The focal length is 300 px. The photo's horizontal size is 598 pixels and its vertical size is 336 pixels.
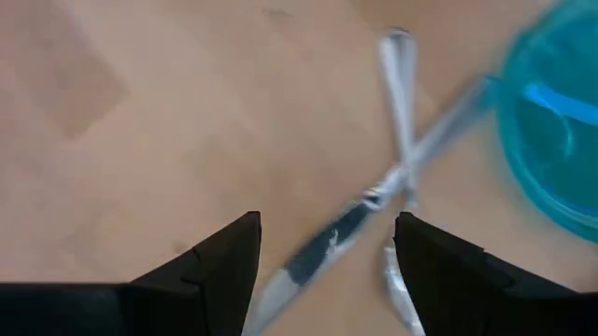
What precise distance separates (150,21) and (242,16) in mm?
56

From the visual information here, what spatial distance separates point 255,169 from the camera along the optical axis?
0.18 metres

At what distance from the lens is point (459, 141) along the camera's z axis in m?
0.18

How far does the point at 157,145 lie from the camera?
7.06 inches

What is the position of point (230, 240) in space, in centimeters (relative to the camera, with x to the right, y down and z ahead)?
(-1.8, 1.8, 7.8)

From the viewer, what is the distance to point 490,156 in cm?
18.4

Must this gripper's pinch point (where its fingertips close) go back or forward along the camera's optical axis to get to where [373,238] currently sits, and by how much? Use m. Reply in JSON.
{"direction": "forward", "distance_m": 0.070}

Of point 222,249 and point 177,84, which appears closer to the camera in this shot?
point 222,249

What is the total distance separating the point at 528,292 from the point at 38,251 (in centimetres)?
22.9

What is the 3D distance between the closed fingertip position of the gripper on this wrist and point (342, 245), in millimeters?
76

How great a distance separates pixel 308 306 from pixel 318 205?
59 mm

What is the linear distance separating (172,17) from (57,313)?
19.2 centimetres

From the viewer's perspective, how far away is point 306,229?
0.587 feet

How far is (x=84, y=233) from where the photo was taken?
0.17 metres

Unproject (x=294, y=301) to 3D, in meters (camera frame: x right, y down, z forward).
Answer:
(-0.004, 0.078, 0.176)

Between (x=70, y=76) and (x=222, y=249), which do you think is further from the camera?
(x=70, y=76)

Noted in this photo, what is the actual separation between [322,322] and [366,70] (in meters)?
0.15

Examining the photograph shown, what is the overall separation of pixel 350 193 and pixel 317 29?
0.10m

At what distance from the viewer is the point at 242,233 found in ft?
0.27

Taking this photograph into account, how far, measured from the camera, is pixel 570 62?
181 millimetres

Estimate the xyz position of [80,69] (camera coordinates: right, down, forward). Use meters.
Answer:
(-0.133, -0.060, 0.180)

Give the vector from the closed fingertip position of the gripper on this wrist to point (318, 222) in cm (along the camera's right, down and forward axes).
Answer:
(0.0, 1.3, 7.0)

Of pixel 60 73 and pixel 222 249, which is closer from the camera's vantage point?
pixel 222 249

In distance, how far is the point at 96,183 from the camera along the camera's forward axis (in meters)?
0.18

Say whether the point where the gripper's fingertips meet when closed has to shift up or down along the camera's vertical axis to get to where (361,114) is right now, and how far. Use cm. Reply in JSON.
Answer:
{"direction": "up", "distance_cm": 5.2}
